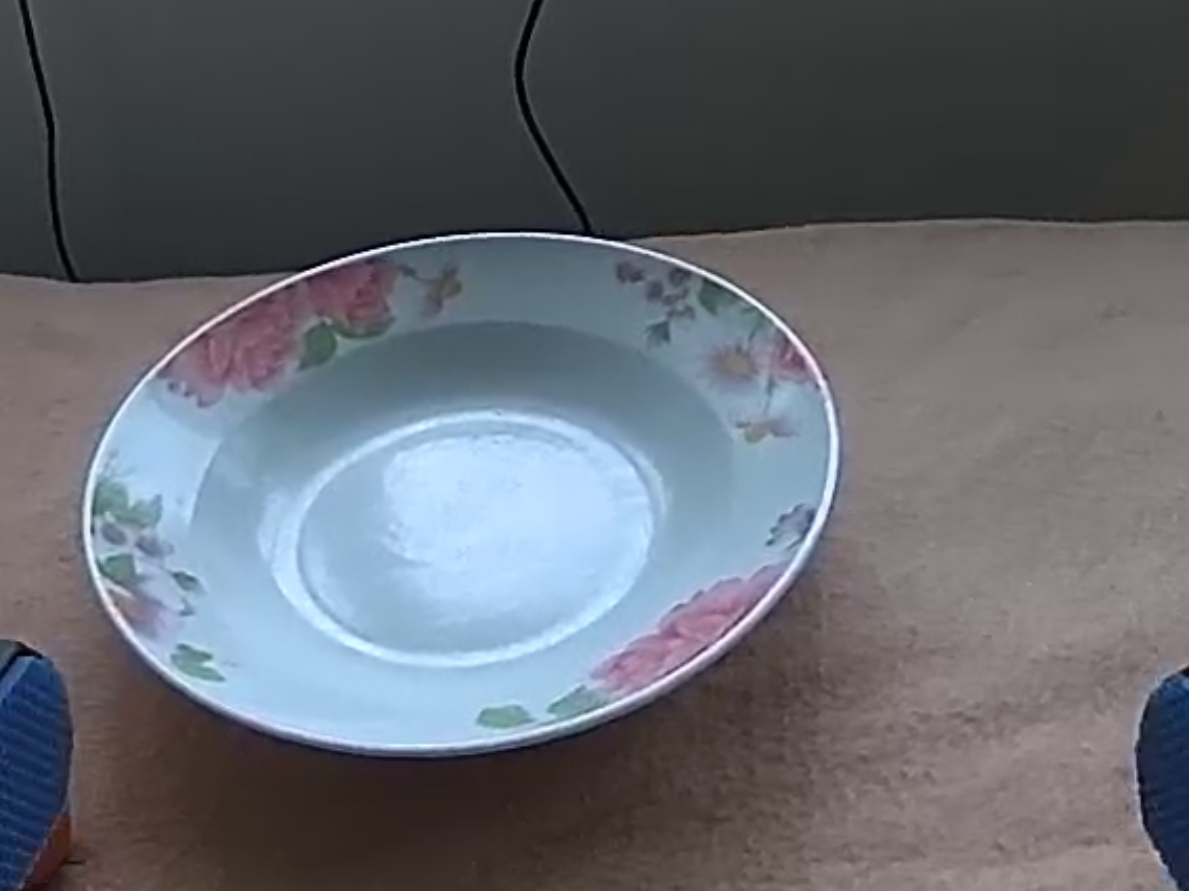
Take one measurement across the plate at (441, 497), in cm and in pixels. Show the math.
Actual span ≈ 17.4 cm
Edges: (93, 576), (832, 411)
Span in the image = sqrt((832 - 93)^2 + (576 - 411)^2) = 757 px
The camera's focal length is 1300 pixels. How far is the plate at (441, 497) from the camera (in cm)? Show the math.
Depth = focal length * actual span / span in the image = 1300 * 17.4 / 757 = 29.9 cm
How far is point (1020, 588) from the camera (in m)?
0.287
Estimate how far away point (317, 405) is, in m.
0.344
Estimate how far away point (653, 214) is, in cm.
57.4
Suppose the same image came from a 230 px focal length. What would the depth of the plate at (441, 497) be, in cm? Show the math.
Depth = focal length * actual span / span in the image = 230 * 17.4 / 757 = 5.3 cm
